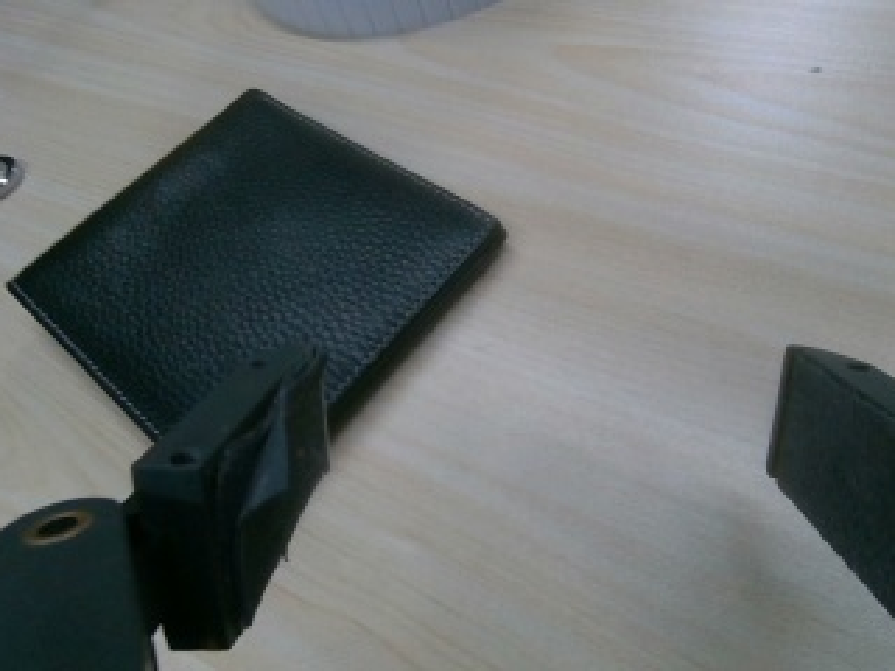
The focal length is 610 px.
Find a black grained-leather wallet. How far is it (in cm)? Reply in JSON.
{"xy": [275, 241], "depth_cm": 17.5}
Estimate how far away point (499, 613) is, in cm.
12.5
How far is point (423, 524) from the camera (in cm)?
13.7
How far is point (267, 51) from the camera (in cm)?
24.1
